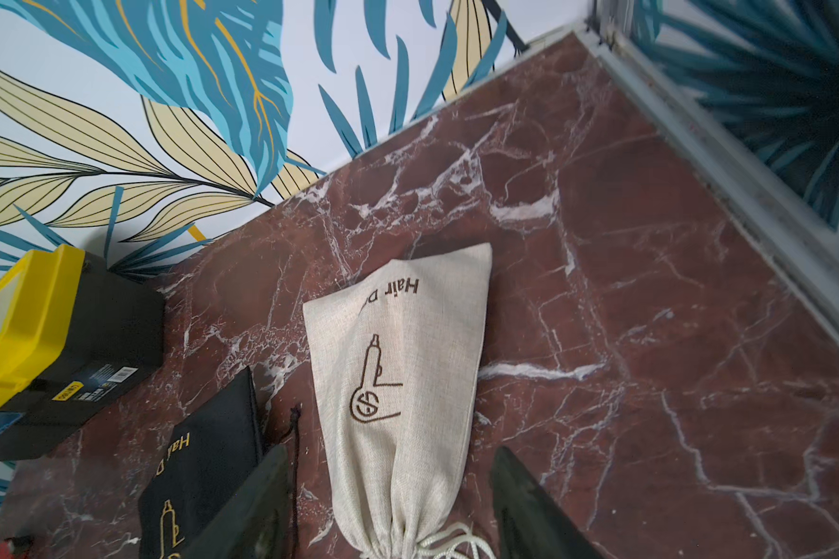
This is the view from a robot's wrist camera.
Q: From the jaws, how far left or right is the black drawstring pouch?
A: 17.3 cm left
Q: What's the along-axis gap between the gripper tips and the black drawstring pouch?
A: 15.2 cm
